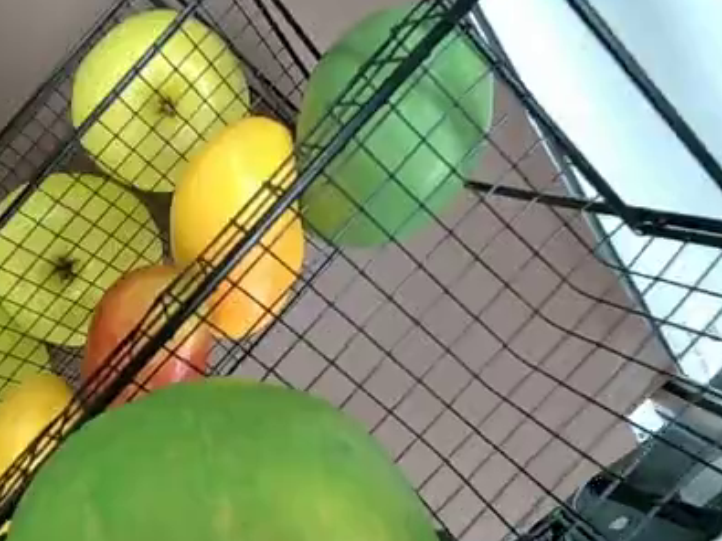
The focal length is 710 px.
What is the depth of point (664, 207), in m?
0.604
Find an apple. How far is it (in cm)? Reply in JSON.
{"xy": [74, 242], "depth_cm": 42.1}
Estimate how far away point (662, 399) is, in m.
0.636
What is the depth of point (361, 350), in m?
0.583
